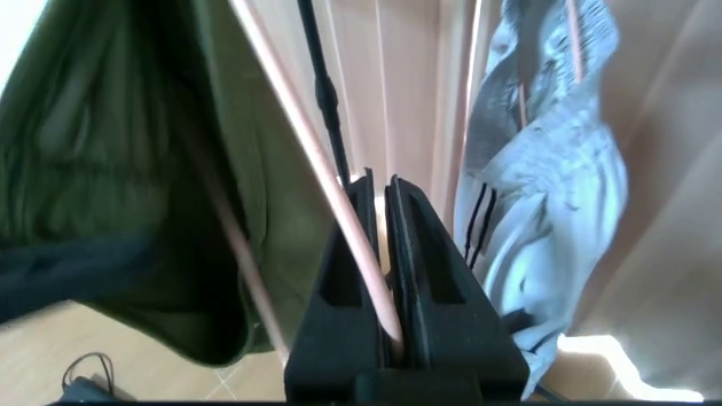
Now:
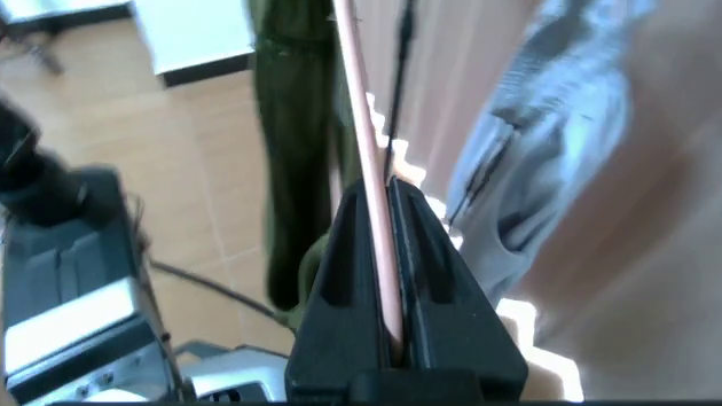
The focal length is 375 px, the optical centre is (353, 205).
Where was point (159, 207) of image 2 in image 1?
[129, 353]
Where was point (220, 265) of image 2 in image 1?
[220, 391]
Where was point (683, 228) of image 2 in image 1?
[684, 203]
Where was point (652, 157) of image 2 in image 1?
[628, 146]
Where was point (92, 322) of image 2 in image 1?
out of view
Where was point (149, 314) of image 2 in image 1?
out of view
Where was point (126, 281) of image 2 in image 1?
out of view
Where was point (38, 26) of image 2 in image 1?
out of view
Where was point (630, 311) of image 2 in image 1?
[656, 287]
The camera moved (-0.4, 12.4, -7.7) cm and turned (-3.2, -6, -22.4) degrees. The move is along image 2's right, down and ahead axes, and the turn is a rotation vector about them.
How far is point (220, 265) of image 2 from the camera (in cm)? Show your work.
Same point in image 1: (220, 391)
Lens distortion: small
With the camera's turn undone = (220, 391) rotated by (3.2, 6, 22.4) degrees = (212, 307)
Shift in y = 307 - 265 = 42 px
Pixels from centre = 307 - 205 = 102 px
Depth = (focal length * move down - pixels from centre * move ahead) / shift = (375 * 12.4 - 102 * (-7.7)) / 42 = (4650 - (-785.4)) / 42 = 5435.4 / 42 = 129.4 cm
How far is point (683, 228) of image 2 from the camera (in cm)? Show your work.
Same point in image 1: (684, 203)
Lens distortion: small
With the camera's turn undone = (684, 203) rotated by (3.2, 6, 22.4) degrees = (734, 328)
Shift in y = 328 - 228 = 100 px
Pixels from centre = 328 - 205 = 123 px
Depth = (focal length * move down - pixels from centre * move ahead) / shift = (375 * 12.4 - 123 * (-7.7)) / 100 = (4650 - (-947.1)) / 100 = 5597.1 / 100 = 56.0 cm
